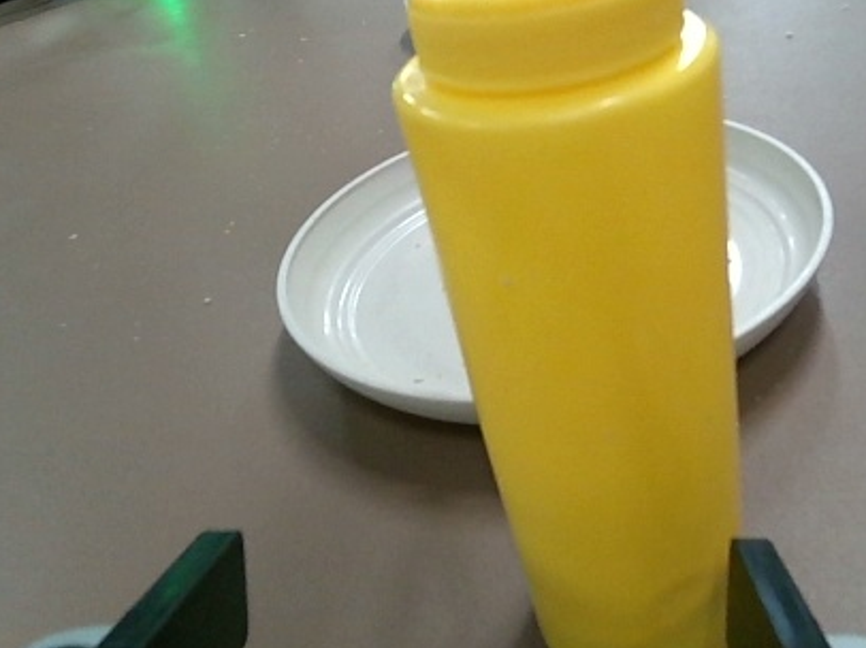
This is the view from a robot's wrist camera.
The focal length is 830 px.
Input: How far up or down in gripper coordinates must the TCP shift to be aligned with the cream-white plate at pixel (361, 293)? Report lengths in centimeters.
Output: 2.9 cm up.
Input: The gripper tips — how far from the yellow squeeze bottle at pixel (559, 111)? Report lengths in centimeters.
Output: ~10.1 cm.
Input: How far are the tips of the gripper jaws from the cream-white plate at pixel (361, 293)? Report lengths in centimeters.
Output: ~16.1 cm.
